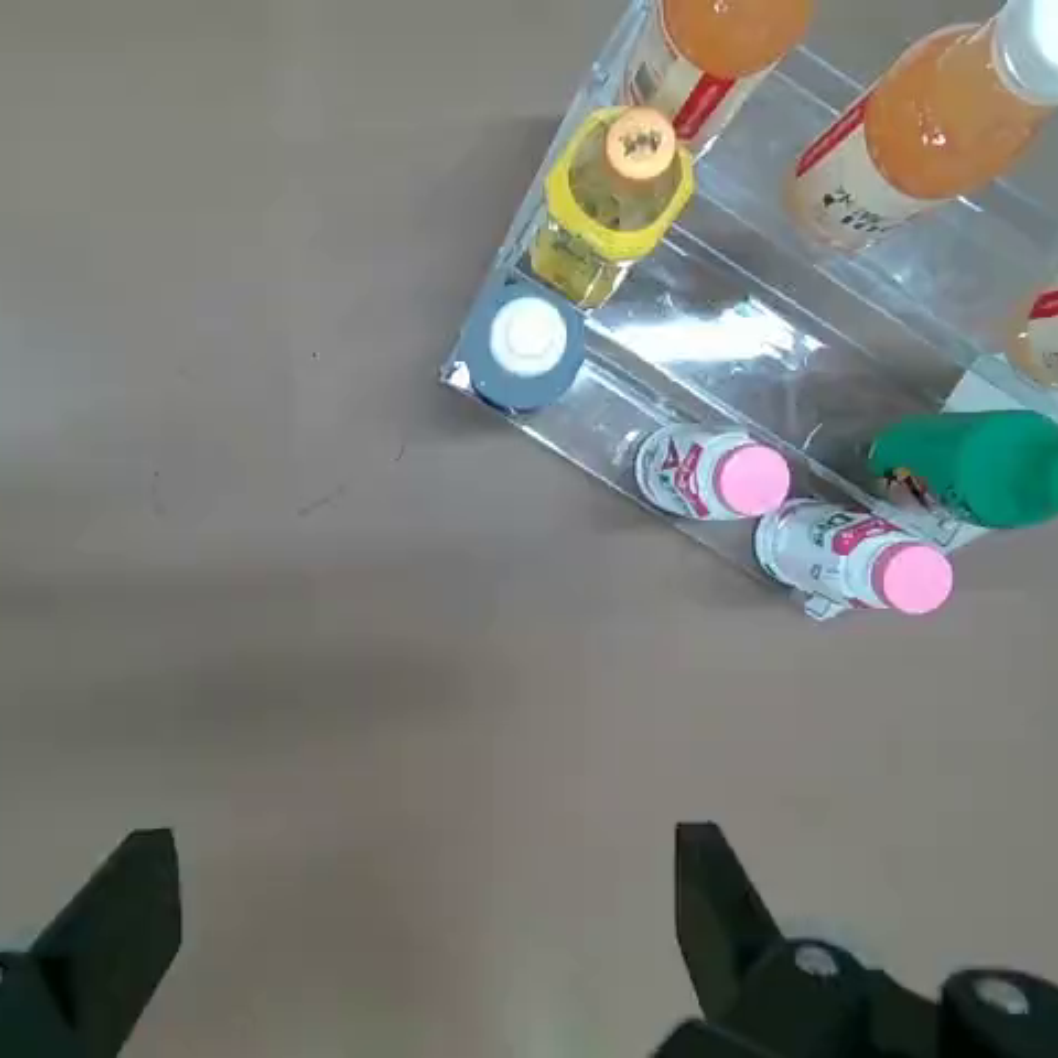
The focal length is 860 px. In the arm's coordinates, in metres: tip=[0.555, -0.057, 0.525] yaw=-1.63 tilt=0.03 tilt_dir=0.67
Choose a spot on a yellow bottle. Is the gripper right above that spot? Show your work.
Yellow bottle: at (622, 177)
Going straight down, the gripper lands at: (484, 539)
Gap right in the picture: about 0.063 m
Gap up in the picture: about 0.179 m
Picture right, in the arm's axes = (cos(yaw), sin(yaw)) = (cos(-1.63), sin(-1.63)) = (-0.059, -0.998)
Picture up, in the arm's axes = (-sin(yaw), cos(yaw)) = (0.998, -0.059)
Move = gap right * picture right + gap up * picture up = 0.063 * (-0.059, -0.998) + 0.179 * (0.998, -0.059) = (0.175, -0.073) m
New position = tip + move = (0.555, -0.057) + (0.175, -0.073) = (0.730, -0.130) m
Distance to move = sqrt(0.175^2 + (-0.073)^2) = 0.190 m
Lined up (within 0.02 m)? 0.190 >= 0.02, so no
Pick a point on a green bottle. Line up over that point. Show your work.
Green bottle: at (1003, 468)
Going straight down, the gripper lands at: (484, 539)
Gap right in the picture: about 0.271 m
Gap up in the picture: about 0.058 m
Picture right, in the arm's axes = (cos(yaw), sin(yaw)) = (cos(-1.63), sin(-1.63)) = (-0.059, -0.998)
Picture up, in the arm's axes = (-sin(yaw), cos(yaw)) = (0.998, -0.059)
Move = gap right * picture right + gap up * picture up = 0.271 * (-0.059, -0.998) + 0.058 * (0.998, -0.059) = (0.042, -0.274) m
New position = tip + move = (0.555, -0.057) + (0.042, -0.274) = (0.597, -0.331) m
Distance to move = sqrt(0.042^2 + (-0.274)^2) = 0.277 m
Lined up before the move (within 0.02 m)? 0.277 >= 0.02, so no
